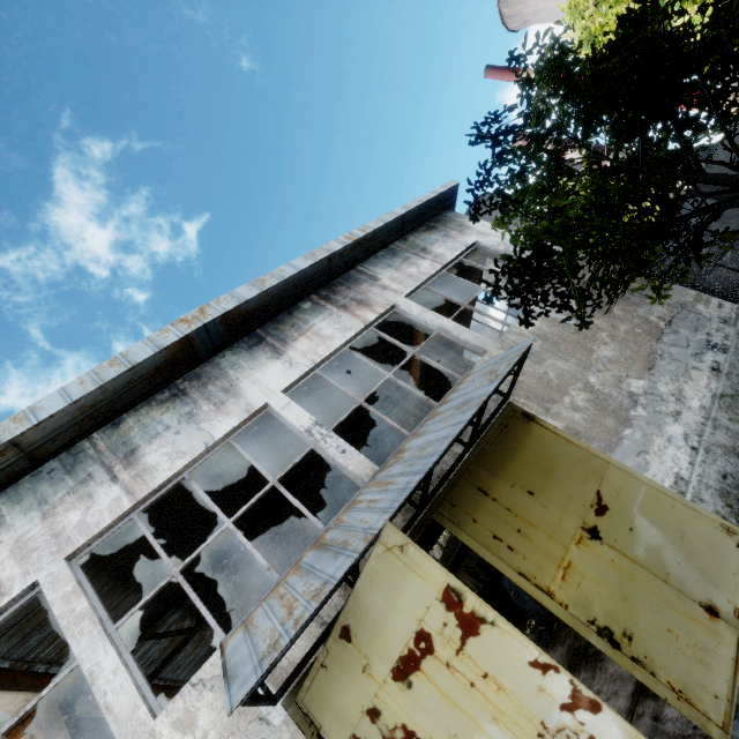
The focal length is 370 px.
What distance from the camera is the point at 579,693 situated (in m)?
2.64

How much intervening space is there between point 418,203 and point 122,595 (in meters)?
13.9

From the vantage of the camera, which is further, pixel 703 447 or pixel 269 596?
pixel 703 447

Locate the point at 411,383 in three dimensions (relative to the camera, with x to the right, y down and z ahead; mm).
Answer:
(1672, 573, 14656)

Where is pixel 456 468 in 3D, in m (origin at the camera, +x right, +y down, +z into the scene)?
(1.49, 1.68, 6.30)

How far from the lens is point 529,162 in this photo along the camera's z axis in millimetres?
7570

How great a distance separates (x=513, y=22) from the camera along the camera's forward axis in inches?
2574

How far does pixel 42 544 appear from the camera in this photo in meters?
5.54

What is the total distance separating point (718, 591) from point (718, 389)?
13.7 ft

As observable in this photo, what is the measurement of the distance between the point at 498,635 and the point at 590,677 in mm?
7421

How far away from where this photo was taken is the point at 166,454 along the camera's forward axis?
654 cm

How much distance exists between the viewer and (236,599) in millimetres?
15375

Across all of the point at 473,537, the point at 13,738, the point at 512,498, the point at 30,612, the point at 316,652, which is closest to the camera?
the point at 316,652

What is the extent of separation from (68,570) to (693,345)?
12.4 m

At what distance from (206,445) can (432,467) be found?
4.23 metres

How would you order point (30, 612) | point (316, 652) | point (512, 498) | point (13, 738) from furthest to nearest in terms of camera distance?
point (30, 612) > point (13, 738) > point (512, 498) > point (316, 652)

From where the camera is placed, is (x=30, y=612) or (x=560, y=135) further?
(x=30, y=612)

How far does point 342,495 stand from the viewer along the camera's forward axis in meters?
19.3

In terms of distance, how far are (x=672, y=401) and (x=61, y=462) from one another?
11346 mm

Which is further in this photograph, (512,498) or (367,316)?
(367,316)

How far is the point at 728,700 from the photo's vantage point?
14.0ft

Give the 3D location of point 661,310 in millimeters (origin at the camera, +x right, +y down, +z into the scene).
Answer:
(7157, -1460, 9070)

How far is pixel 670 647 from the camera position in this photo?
461cm
